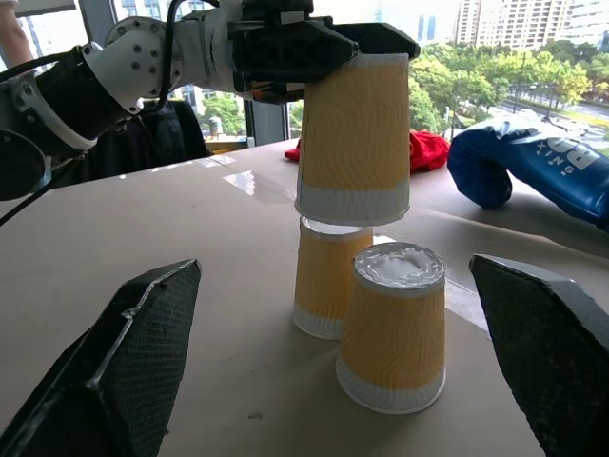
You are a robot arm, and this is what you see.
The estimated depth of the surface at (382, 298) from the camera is 0.203 metres.
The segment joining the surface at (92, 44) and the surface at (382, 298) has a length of 0.265 metres.
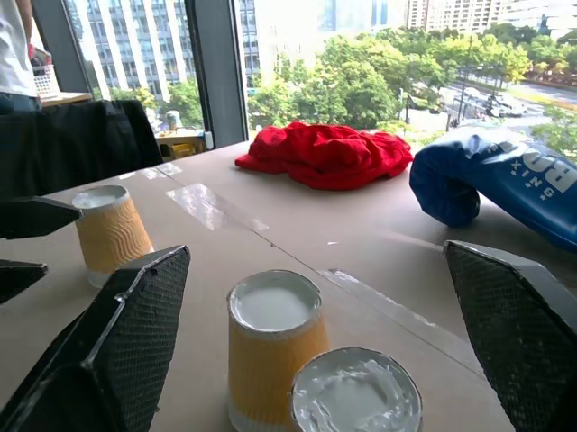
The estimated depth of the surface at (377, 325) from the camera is 0.281 metres.
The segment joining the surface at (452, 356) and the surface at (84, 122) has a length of 0.950 metres.
